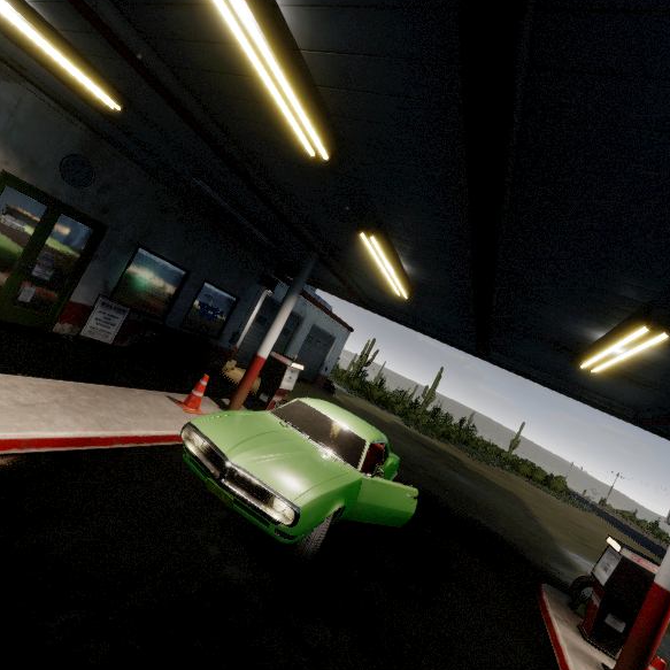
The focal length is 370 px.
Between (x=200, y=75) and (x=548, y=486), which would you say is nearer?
(x=200, y=75)

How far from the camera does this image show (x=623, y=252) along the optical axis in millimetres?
3268

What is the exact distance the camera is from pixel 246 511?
396 centimetres

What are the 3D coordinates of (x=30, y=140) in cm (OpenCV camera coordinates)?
(-522, -333, 622)

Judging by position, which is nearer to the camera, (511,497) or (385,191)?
(385,191)

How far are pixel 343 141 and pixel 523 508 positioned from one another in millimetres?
19469

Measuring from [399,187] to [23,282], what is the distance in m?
7.41

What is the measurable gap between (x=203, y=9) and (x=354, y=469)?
526 cm

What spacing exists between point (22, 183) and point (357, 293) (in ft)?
24.5

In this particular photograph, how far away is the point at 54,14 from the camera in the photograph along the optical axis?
13.4 ft

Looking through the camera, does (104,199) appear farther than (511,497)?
No

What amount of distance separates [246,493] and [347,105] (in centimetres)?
388

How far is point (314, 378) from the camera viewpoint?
22044mm

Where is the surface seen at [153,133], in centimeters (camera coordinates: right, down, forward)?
(-315, -349, 634)

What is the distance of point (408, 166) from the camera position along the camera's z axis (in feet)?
11.8

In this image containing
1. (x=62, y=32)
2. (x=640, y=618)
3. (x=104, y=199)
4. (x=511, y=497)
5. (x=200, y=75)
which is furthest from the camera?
(x=511, y=497)

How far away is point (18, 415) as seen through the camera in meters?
3.94

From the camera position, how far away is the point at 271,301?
15.5m

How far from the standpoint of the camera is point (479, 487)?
55.3 feet

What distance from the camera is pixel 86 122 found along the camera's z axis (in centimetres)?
657

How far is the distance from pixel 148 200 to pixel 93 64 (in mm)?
3693

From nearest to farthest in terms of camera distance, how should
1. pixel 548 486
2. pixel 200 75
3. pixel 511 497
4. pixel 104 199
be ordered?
pixel 200 75
pixel 104 199
pixel 511 497
pixel 548 486

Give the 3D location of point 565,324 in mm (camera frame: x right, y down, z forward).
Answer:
(3446, -153, 5532)
